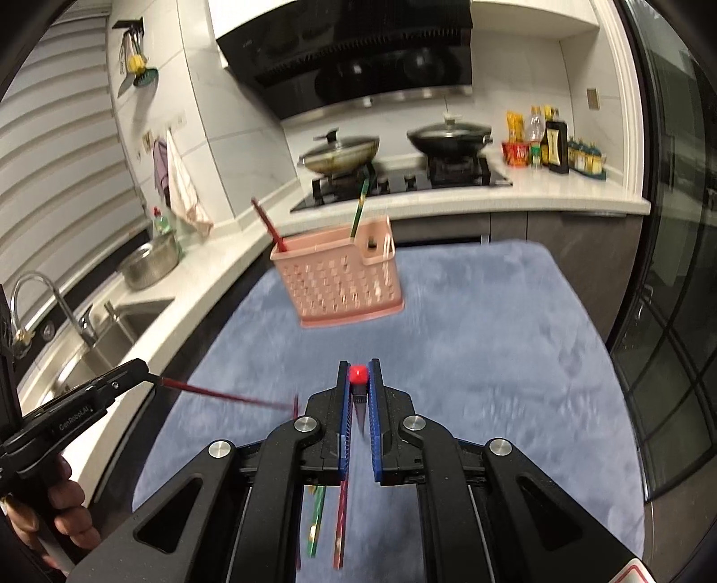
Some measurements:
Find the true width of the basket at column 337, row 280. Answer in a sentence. In reality, the basket at column 337, row 280 is 178 mm wide.
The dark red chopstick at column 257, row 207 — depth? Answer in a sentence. Relative to the camera, the dark red chopstick at column 257, row 207 sits at a depth of 422 mm.
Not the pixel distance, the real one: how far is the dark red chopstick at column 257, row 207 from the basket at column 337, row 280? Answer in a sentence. The vector from the dark red chopstick at column 257, row 207 to the basket at column 337, row 280 has a length of 183 mm.
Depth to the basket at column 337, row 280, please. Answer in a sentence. The depth of the basket at column 337, row 280 is 426 mm.
